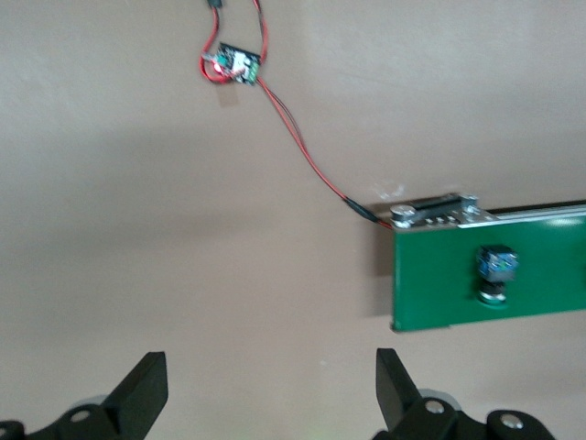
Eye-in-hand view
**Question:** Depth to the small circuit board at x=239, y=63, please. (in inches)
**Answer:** About 16.3 inches.

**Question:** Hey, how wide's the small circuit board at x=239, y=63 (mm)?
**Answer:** 29 millimetres

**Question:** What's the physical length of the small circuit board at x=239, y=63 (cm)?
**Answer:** I'd put the small circuit board at x=239, y=63 at 5.1 centimetres.

